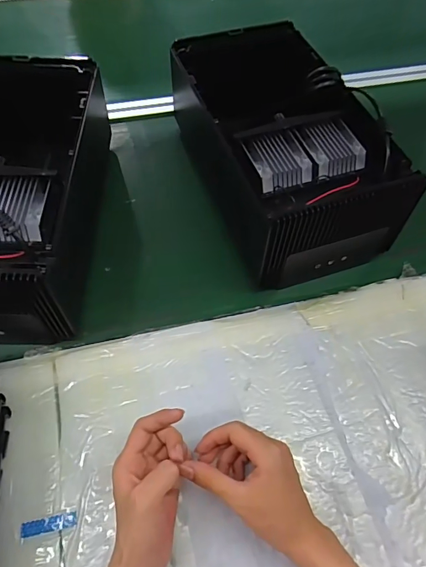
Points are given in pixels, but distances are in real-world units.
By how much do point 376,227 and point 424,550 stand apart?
0.335 m

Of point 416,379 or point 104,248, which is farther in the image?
point 104,248

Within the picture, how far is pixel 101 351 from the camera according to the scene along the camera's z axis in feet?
1.528

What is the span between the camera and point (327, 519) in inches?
15.46

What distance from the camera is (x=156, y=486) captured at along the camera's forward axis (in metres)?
0.331

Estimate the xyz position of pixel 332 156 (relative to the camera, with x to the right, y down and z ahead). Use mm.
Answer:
(146, -155, 510)

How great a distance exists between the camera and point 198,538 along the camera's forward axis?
382mm

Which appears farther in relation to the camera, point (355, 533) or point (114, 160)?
point (114, 160)

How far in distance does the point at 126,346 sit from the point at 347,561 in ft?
0.956

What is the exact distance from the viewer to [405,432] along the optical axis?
436 millimetres

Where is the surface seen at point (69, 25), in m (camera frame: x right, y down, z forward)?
(-0.406, -0.731, 1.186)

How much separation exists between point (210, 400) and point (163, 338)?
0.089 m

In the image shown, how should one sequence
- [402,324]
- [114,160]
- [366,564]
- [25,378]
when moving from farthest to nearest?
1. [114,160]
2. [402,324]
3. [25,378]
4. [366,564]

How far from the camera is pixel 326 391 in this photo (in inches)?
17.96

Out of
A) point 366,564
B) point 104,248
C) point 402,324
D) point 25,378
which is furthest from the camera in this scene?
point 104,248

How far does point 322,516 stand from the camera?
1.293ft

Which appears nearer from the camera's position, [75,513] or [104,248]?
[75,513]

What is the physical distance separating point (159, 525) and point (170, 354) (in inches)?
6.95

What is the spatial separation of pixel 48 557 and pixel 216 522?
153mm

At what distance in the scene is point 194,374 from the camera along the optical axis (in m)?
0.458

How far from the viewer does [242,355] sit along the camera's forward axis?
47.0cm

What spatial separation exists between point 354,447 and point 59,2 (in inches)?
51.03

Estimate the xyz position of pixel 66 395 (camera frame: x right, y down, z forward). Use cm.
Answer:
(-15.7, 12.0, 44.2)
